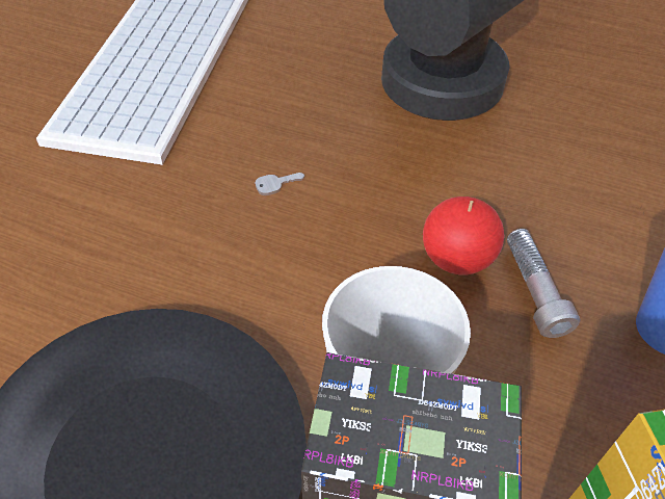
i need the depth for the bolt at (x=542, y=288)
53.3 cm
how far away is the keyboard at (x=143, y=80) from the camera in this shot
70.7 cm
How far is the key at (x=274, y=183) from where the picture was taken?
63.0 cm
Say the depth of the surface at (x=43, y=489).
44.2 cm
What's the depth of the surface at (x=639, y=332) in this frame?
53.6 cm
What is the distance between the camera and the surface at (x=49, y=432)?
46.6 cm
what depth is the surface at (x=123, y=150) at
64.3 cm
The surface at (x=116, y=343) is how far from the camera?
50.3 cm
